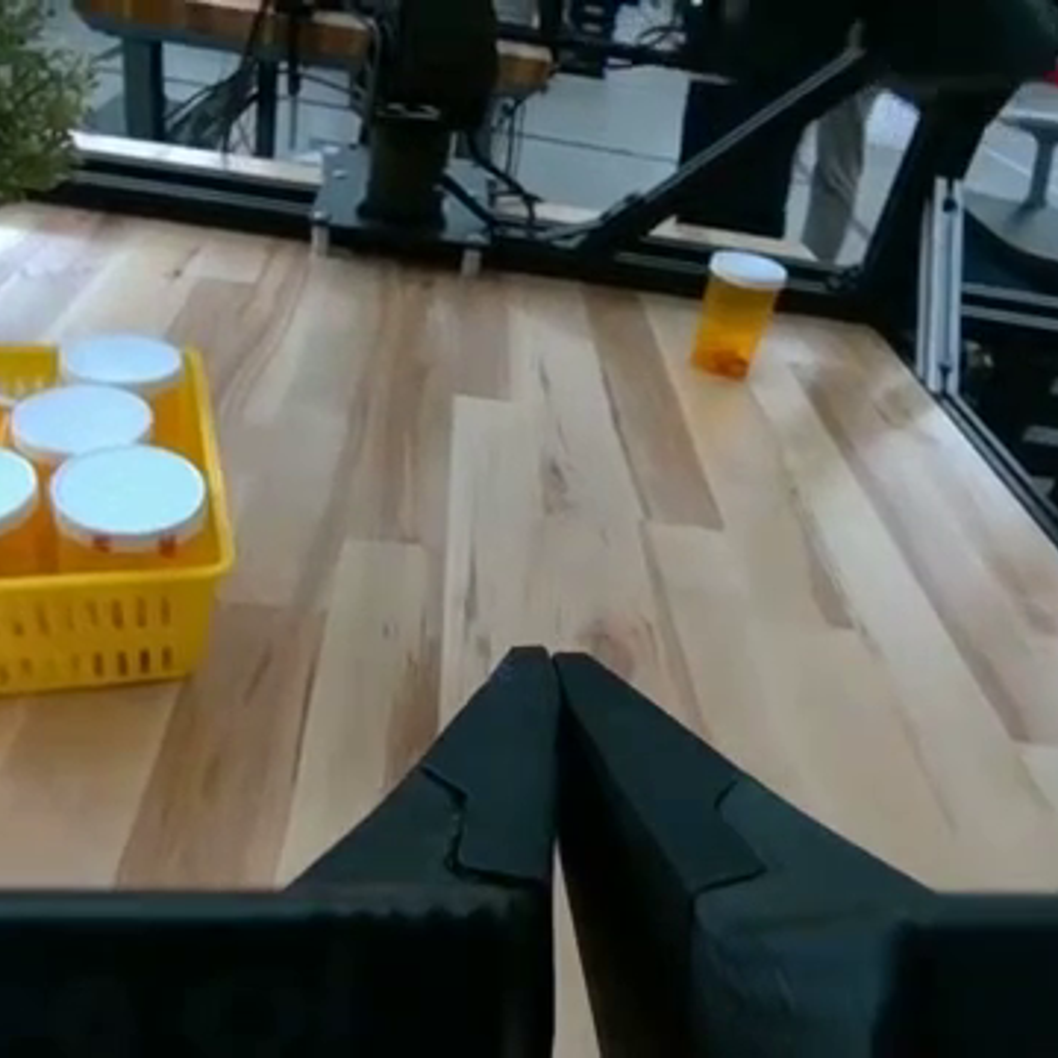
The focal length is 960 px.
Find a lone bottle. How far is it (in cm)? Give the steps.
Location: (739, 310)
Endpoints: (713, 375), (753, 255)
Apparent size = sqrt((753 - 713)**2 + (375 - 255)**2) = 126 px
Actual size ~ 7.6 cm
Depth = focal length * actual size / apparent size = 960 * 7.6 / 126 = 57.9 cm
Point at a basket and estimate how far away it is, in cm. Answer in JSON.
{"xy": [27, 559], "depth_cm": 28.9}
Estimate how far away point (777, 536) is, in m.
0.455
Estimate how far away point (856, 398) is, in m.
0.599
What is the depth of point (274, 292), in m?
0.598
